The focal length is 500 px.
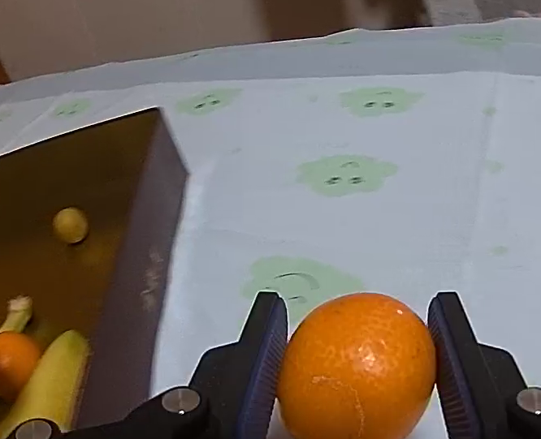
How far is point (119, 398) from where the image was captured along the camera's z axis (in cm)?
20.3

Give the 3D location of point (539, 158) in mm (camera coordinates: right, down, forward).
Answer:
(170, -37, 282)

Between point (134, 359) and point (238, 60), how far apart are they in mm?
386

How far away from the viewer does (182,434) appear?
0.076 m

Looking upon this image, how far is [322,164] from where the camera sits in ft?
1.131

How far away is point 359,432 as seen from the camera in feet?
0.318

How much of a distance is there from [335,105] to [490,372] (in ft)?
1.113

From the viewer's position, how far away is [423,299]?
23.5cm

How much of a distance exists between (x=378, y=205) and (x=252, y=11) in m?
1.173

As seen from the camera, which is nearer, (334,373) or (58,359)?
(334,373)

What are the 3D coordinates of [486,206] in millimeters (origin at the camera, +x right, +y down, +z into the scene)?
(124, -6, 268)

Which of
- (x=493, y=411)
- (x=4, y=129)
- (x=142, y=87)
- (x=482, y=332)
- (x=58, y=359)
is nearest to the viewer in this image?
(x=493, y=411)

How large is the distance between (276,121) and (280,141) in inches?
1.30

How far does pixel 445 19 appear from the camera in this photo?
1.728ft

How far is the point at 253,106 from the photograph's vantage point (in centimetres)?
43.6

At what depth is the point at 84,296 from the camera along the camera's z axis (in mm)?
305

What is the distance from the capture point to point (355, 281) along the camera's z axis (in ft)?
0.845

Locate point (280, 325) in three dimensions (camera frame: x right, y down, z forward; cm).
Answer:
(0.2, 2.5, 11.5)

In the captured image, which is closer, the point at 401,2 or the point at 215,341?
the point at 215,341

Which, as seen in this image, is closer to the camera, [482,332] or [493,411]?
[493,411]

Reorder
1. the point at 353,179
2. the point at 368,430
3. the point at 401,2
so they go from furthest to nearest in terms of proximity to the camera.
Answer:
the point at 401,2
the point at 353,179
the point at 368,430

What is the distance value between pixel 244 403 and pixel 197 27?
1.437 metres

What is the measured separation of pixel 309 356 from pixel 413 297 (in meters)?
0.150
